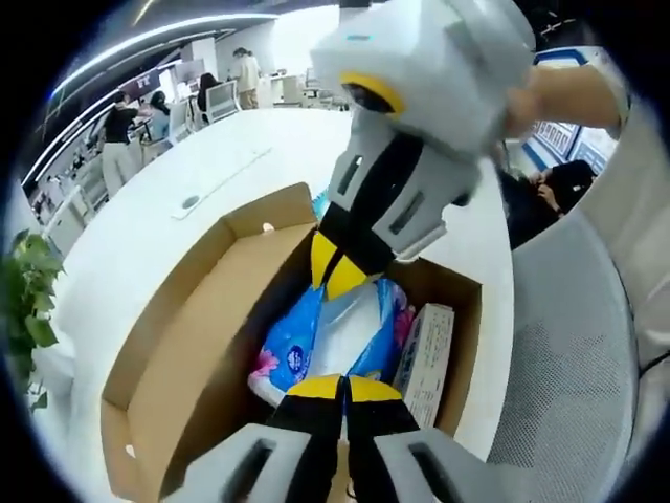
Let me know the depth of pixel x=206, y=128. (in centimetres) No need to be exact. That's 69 centimetres.
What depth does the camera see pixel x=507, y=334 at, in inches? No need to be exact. 9 inches.
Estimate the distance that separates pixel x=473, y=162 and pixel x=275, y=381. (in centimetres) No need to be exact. About 17 centimetres, straight-line.
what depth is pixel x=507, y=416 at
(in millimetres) It's roughly 172 millimetres from the lens.
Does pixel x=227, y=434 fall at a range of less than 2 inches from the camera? Nope
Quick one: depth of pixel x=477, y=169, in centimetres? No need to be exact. It's roughly 8 centimetres from the lens.
